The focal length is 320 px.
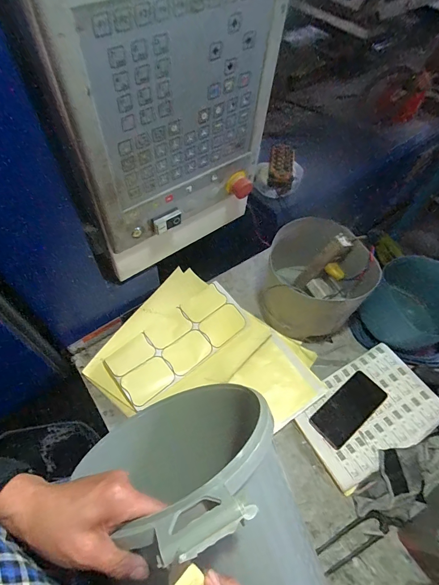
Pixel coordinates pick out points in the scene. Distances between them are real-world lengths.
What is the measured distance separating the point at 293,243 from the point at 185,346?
1.202 feet

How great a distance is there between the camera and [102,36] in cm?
33.7

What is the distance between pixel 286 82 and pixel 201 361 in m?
1.482

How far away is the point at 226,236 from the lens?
112.4 cm

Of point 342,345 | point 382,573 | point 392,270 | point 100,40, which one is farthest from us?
point 392,270

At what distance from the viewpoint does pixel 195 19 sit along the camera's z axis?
0.396 m

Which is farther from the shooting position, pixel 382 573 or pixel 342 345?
pixel 342 345

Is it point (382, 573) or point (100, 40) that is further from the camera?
point (382, 573)

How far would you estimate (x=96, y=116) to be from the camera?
0.379 m

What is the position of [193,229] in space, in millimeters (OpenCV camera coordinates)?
(-58, -137, 704)

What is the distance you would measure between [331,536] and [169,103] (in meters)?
0.778

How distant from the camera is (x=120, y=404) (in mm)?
693

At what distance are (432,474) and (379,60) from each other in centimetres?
211.2

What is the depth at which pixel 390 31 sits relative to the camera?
1.790 metres

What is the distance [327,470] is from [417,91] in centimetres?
145.0

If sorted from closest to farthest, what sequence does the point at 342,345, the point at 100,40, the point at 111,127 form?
1. the point at 100,40
2. the point at 111,127
3. the point at 342,345

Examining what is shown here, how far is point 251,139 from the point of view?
0.614 metres

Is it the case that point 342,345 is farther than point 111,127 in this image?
Yes

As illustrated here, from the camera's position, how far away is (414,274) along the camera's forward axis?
2.973 feet

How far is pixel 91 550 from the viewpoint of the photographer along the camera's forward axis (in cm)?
22.8

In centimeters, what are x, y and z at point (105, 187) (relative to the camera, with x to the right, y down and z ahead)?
(-16.4, -15.1, 45.8)

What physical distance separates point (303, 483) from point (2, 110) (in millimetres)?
748

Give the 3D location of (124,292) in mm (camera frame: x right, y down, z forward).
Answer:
(-210, 0, 695)
